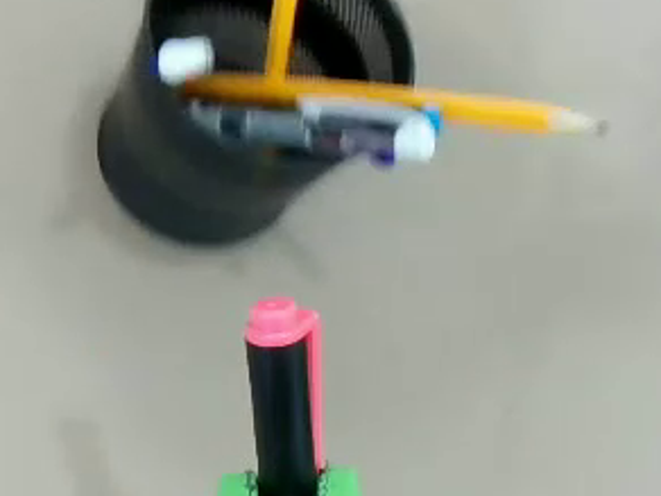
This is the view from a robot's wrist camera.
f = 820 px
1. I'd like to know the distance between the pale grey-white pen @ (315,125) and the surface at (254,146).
~17 mm.
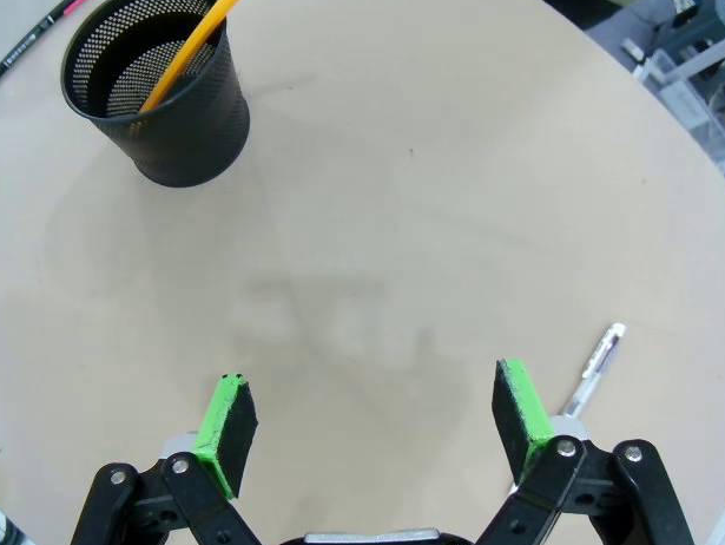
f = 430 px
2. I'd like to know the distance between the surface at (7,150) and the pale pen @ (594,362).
~449 mm.
